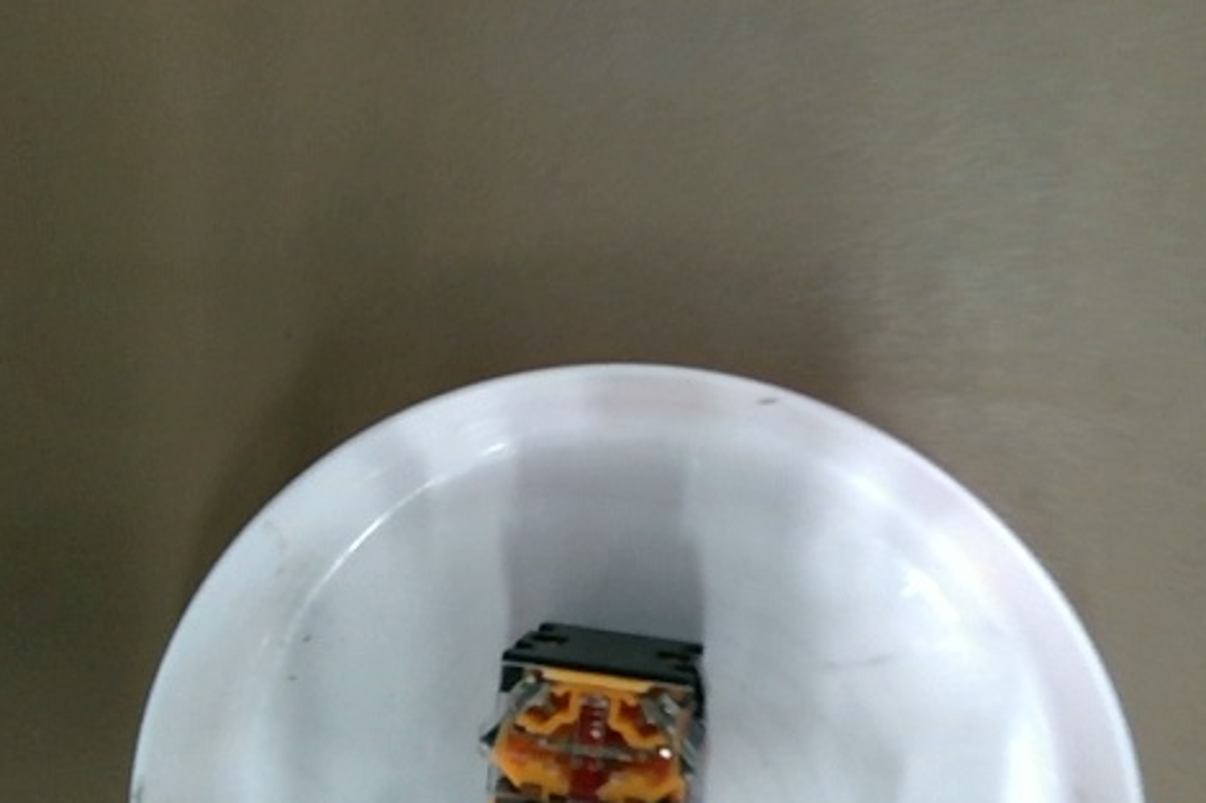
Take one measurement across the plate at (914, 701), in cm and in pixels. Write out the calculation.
Physical size ≈ 18.0 cm
Edge pixels: (139, 745), (1130, 745)
Size in pixels = 1130 - 139 = 991 px
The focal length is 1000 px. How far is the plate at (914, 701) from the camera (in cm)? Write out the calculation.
Depth = focal length * physical size / size in pixels = 1000 * 18.0 / 991 = 18.2 cm
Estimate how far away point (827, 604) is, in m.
0.189
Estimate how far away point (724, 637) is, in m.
0.191
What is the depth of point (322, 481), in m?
0.176
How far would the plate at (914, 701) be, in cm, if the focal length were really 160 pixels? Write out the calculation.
Depth = focal length * physical size / size in pixels = 160 * 18.0 / 991 = 2.9 cm
